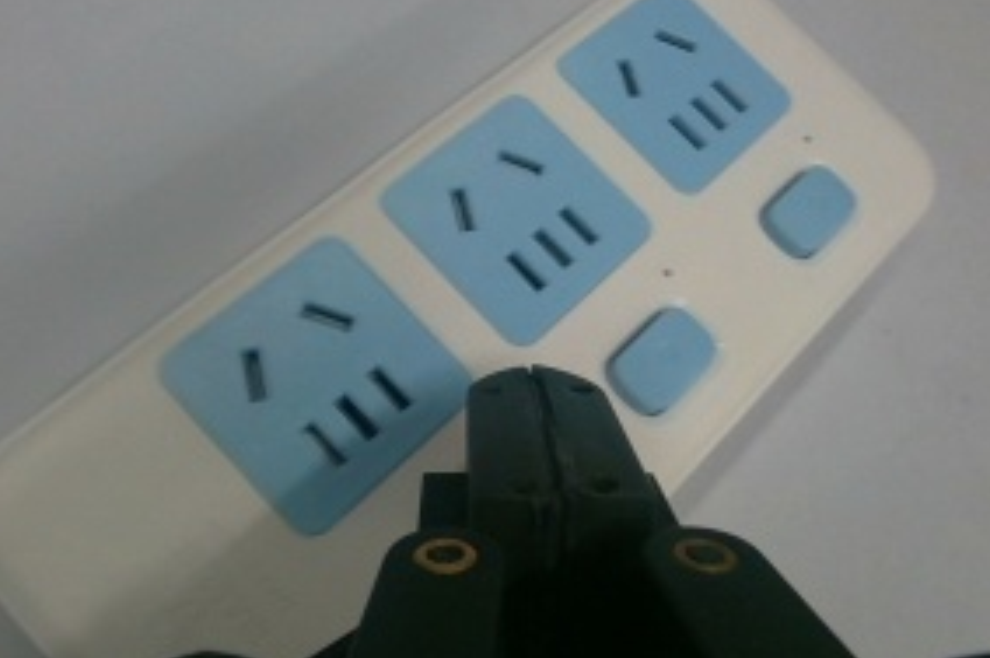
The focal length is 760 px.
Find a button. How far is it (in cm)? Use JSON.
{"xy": [662, 355], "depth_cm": 12.3}
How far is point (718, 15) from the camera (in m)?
0.145
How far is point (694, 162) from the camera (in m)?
0.135
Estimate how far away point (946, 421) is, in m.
0.163
